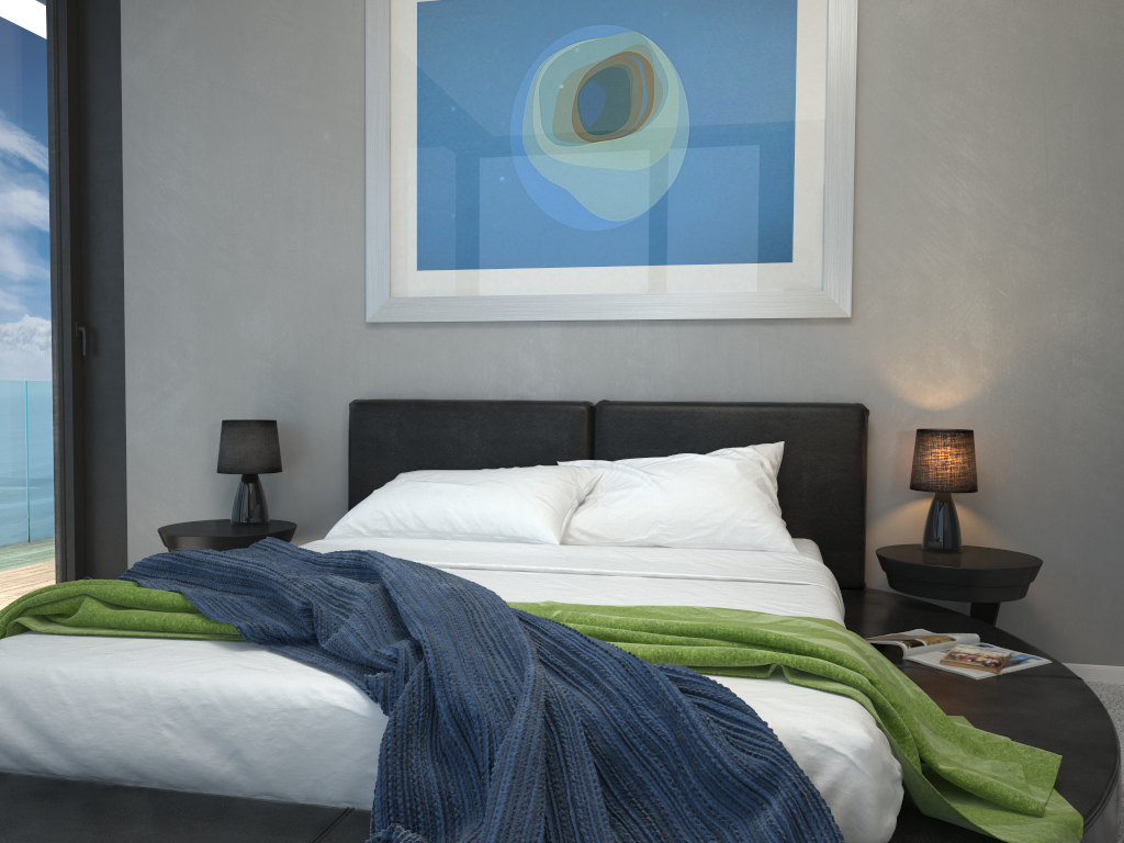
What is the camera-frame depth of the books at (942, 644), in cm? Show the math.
Opposite edges: (867, 639), (1050, 663)
Real size parallel to the image plane: about 47.8 cm
Size in pixels = sqrt((1050 - 867)^2 + (663 - 639)^2) = 185 px
Focal length: about 970 px
Distance from the camera = focal length * real size / size in pixels = 970 * 47.8 / 185 = 250.6 cm
